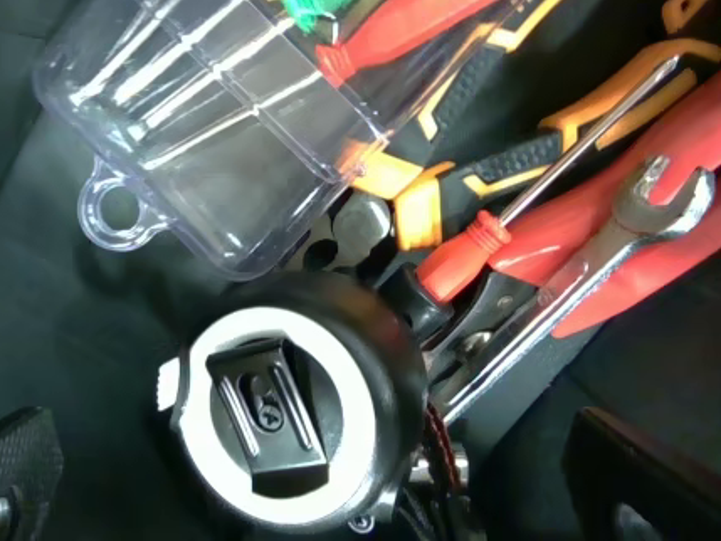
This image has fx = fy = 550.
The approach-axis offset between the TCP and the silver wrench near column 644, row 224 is 0.033 m.
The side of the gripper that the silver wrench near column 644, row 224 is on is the right.
